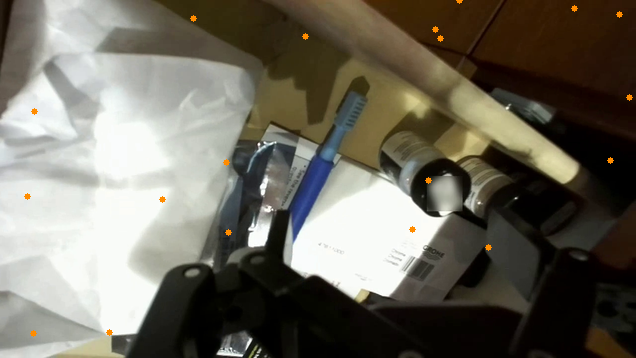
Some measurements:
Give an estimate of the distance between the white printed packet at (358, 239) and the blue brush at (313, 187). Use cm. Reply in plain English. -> A straight line from the white printed packet at (358, 239) to the blue brush at (313, 187) would be 6.1 cm long.
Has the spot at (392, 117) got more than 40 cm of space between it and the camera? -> no
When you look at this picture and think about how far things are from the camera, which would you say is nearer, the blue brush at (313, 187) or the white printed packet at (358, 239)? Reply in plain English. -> For the blue brush at (313, 187) versus the white printed packet at (358, 239), closer to the camera is the blue brush.
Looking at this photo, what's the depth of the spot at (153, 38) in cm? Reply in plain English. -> In camera coordinates, the spot at (153, 38) has a depth of 14.8 cm.
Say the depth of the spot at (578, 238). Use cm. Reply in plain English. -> The picture puts the spot at (578, 238) at a depth of 23.4 cm.
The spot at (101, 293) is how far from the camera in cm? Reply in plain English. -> The distance between the lens and the spot at (101, 293) is 16.0 cm.
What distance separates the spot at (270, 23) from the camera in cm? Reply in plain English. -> The distance from the camera to the spot at (270, 23) comes out to 16.8 cm.
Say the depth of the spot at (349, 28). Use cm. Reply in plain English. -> The spot at (349, 28) has a depth from the camera of 11.2 cm.
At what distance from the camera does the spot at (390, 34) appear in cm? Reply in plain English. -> In camera coordinates, the spot at (390, 34) has a depth of 11.7 cm.
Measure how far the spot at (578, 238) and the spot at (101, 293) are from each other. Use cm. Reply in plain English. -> The spot at (578, 238) and the spot at (101, 293) are 27.2 cm apart.
